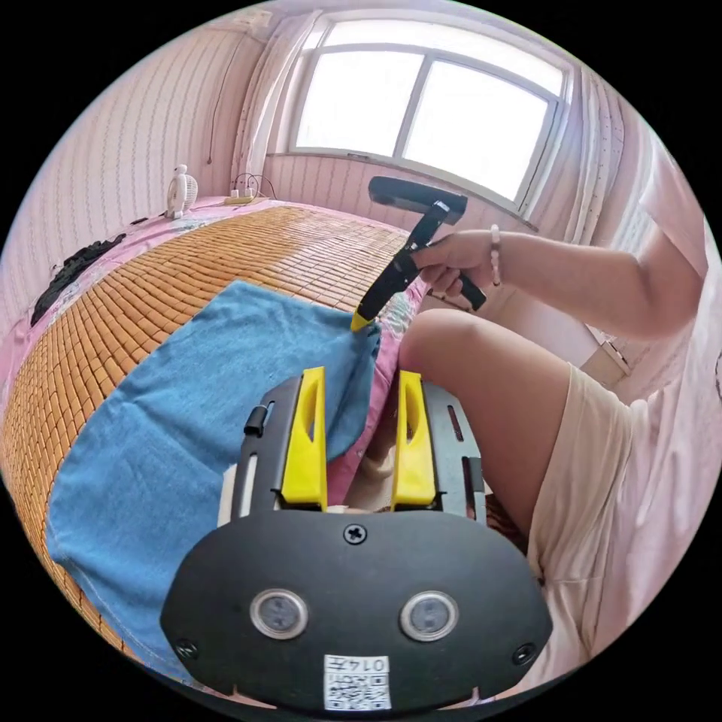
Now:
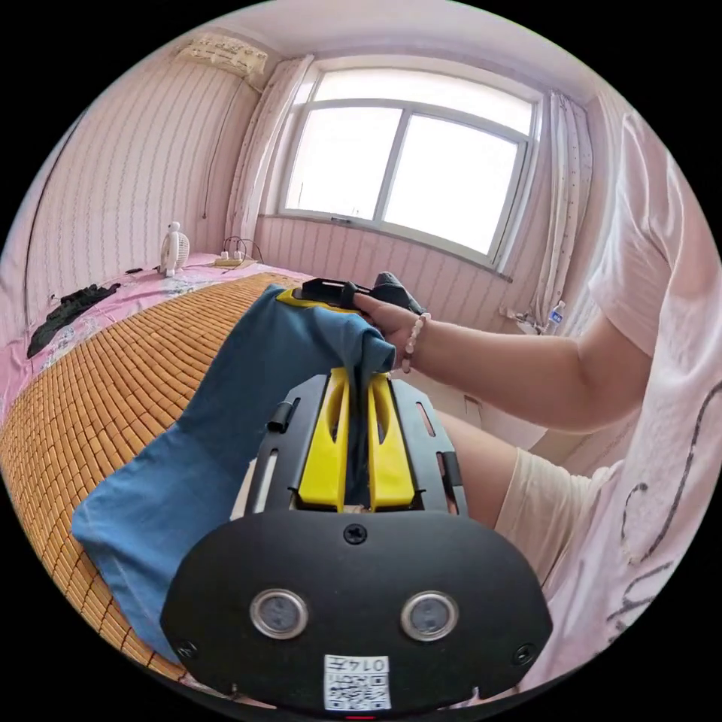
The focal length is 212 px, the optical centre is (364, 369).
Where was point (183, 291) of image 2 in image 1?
[194, 226]
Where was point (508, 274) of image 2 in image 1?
[534, 223]
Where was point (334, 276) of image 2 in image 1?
[351, 210]
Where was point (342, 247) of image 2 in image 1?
[360, 182]
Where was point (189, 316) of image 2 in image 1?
[203, 244]
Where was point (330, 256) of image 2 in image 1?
[347, 190]
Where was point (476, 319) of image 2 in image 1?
hidden
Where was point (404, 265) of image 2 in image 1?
hidden
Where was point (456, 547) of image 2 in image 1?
on the gripper
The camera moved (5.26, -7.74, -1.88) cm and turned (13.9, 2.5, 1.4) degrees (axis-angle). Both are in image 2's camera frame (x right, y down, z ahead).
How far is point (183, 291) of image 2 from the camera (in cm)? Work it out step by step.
Same point in image 1: (194, 226)
Lens distortion: too large to triangulate
Estimated depth ≈ 71.5 cm
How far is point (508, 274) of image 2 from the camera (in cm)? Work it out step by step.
Same point in image 1: (534, 223)
Lens distortion: too large to triangulate
Estimated depth ≈ 130.7 cm
